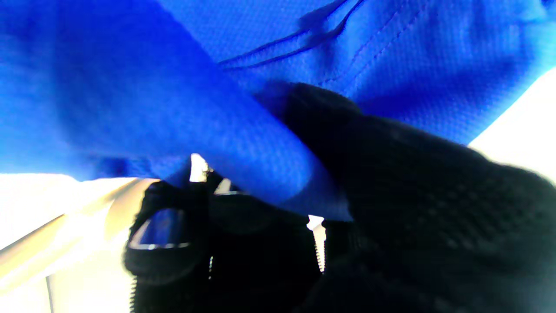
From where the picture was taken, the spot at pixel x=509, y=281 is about 5.1 cm away.
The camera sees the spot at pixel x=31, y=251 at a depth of 25.7 cm.
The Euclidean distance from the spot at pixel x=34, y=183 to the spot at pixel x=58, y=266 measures 9.0 cm.
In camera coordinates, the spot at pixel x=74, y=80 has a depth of 8.7 cm.
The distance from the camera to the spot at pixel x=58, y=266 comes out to 24.5 cm.
